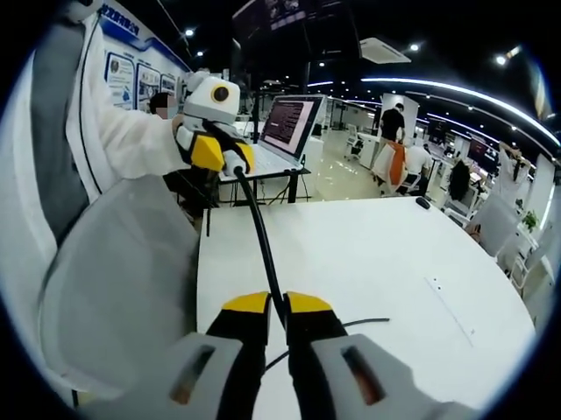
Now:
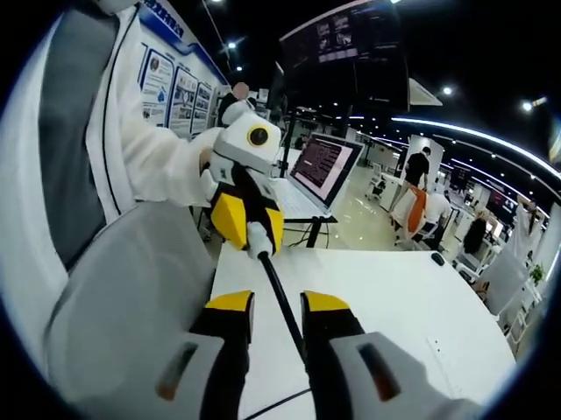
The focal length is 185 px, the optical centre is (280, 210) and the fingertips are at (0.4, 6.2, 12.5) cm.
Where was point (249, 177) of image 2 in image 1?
[217, 128]
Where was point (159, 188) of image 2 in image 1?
[138, 163]
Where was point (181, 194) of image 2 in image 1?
[159, 163]
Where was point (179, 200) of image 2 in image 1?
[158, 171]
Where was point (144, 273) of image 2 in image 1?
[130, 249]
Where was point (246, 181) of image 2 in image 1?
[216, 130]
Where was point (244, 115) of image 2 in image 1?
[205, 81]
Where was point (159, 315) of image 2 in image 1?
[150, 290]
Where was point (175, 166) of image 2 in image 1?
[151, 138]
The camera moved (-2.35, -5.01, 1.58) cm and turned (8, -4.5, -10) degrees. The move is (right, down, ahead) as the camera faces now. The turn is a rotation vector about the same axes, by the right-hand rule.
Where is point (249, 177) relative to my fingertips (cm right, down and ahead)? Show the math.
Match in image 1: (217, 128)
Lens distortion: too large to triangulate
Depth ≈ 21.2 cm
Right of the camera ≈ -3.7 cm
Down from the camera ≈ -3.9 cm
From the fingertips = (right, down, depth) − fingertips = (-3.7, -3.9, 21.2) − (0.4, 6.2, 12.5) = (-4.1, -10.1, 8.7) cm
Is that point where the fingertips would close? no
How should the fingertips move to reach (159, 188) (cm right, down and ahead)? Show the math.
Match in image 1: (138, 163)
Lens distortion: too large to triangulate
Depth ≈ 26.1 cm
Right of the camera ≈ -20.5 cm
Down from the camera ≈ -3.7 cm
From the fingertips = (right, down, depth) − fingertips = (-20.5, -3.7, 26.1) − (0.4, 6.2, 12.5) = (-20.9, -9.9, 13.6) cm
Is that point where the fingertips would close? no
